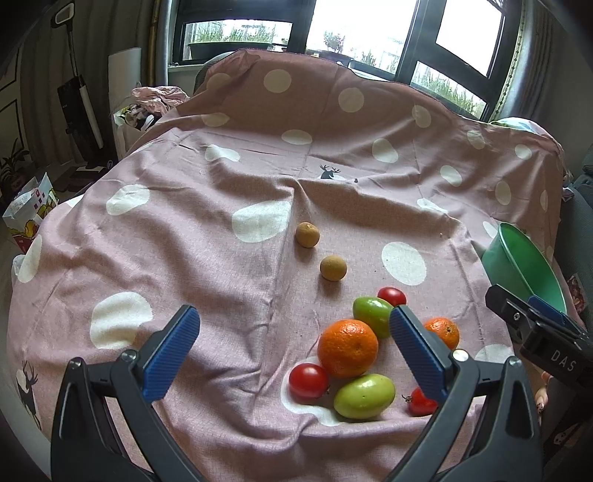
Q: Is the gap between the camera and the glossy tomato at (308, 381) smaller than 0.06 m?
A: No.
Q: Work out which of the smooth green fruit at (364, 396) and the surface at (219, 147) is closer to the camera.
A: smooth green fruit at (364, 396)
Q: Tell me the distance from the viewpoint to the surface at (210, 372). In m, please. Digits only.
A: 0.119
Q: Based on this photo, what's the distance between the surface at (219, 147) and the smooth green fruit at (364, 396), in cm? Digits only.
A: 40.9
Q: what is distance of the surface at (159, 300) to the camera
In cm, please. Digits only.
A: 17.0
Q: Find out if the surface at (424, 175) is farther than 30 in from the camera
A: No.
